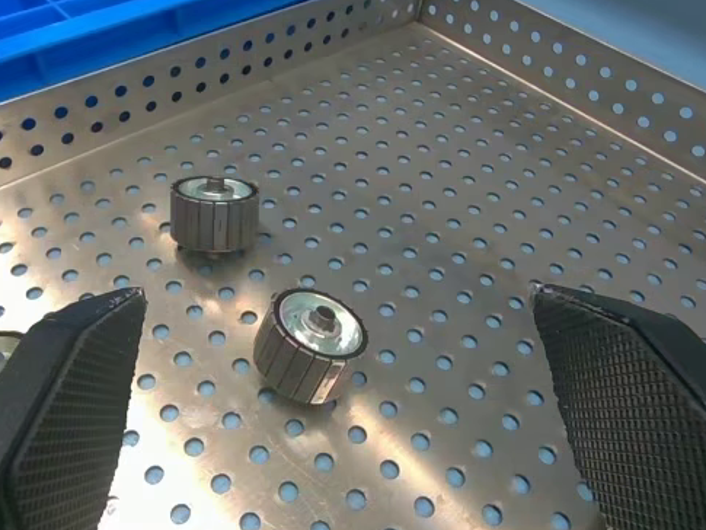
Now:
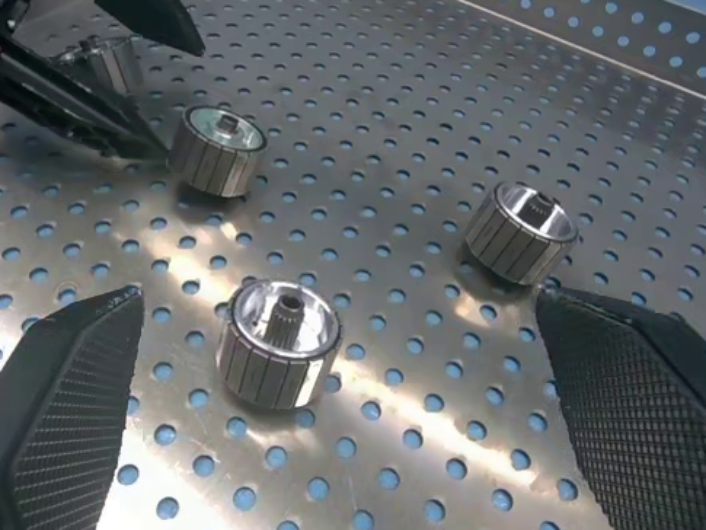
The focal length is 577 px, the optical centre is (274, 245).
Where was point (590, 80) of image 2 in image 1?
out of view
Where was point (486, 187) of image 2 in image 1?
hidden
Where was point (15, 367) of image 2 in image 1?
on the gripper
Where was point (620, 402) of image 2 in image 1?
on the gripper
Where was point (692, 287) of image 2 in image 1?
out of view
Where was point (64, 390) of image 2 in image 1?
on the gripper
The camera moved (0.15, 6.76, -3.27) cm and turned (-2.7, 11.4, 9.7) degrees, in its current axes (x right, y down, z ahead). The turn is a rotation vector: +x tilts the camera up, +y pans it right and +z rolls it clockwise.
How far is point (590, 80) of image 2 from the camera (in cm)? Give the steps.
Match in image 1: out of view, so can't triangulate
Depth by eye ~ 35.5 cm
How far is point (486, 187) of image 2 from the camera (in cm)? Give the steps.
Match in image 1: hidden, so can't triangulate
Depth by eye ~ 27.7 cm
